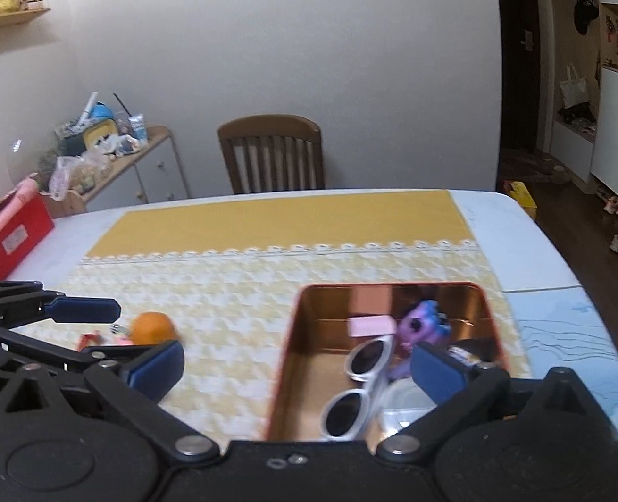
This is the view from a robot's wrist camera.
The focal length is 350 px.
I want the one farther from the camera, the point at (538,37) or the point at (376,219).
The point at (538,37).
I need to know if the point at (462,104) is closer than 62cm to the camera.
No.
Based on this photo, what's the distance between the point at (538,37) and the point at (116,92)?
307.7cm.
